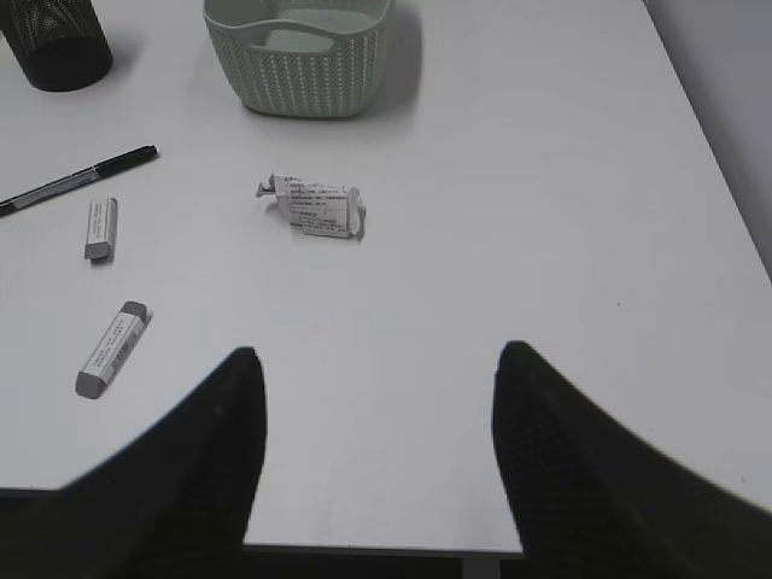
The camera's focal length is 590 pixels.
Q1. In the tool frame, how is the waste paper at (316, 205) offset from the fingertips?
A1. 4.2 centimetres to the left, then 6.2 centimetres down, then 30.6 centimetres forward

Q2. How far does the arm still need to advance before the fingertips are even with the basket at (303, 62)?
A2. 39.5 centimetres

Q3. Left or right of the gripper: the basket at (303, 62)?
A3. left

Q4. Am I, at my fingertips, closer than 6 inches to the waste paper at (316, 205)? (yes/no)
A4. no

